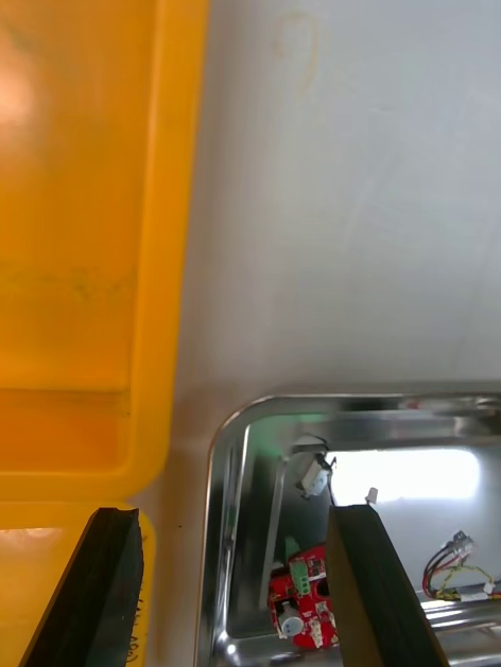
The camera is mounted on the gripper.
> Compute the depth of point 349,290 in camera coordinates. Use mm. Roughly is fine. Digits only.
251
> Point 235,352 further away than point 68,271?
yes
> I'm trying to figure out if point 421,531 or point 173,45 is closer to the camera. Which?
point 173,45
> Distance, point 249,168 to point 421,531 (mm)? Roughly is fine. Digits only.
301
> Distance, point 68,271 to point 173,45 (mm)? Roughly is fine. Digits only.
121
